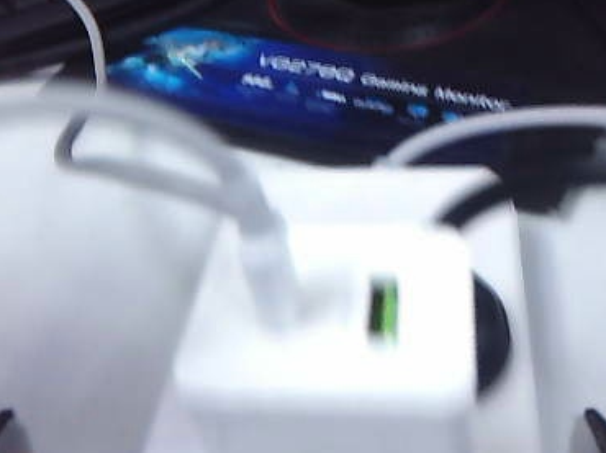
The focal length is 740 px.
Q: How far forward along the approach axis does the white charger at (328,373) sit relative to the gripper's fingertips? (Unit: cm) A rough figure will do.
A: 1 cm
